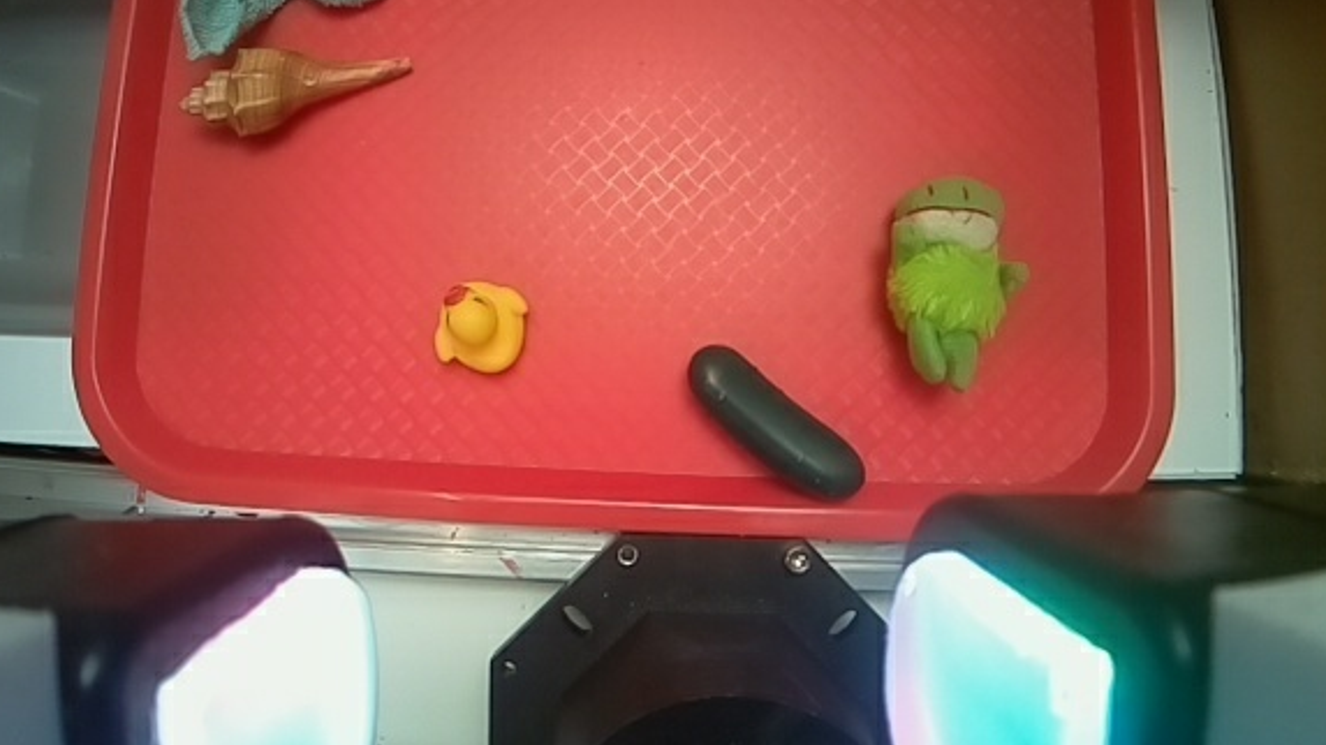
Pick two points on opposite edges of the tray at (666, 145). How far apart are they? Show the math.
Real span ≈ 41.9 cm
Endpoints: (100, 124), (1162, 164)
Span in pixels = √((1162 − 100)² + (164 − 124)²) = 1063 px
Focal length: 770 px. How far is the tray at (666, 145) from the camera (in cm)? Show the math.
Depth = focal length × real span ÷ span in pixels = 770 × 41.9 ÷ 1063 = 30.4 cm
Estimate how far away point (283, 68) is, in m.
0.29
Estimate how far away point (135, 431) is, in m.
0.28
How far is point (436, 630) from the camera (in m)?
0.29
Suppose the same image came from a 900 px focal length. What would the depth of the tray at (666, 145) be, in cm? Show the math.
Depth = focal length × real span ÷ span in pixels = 900 × 41.9 ÷ 1063 = 35.5 cm
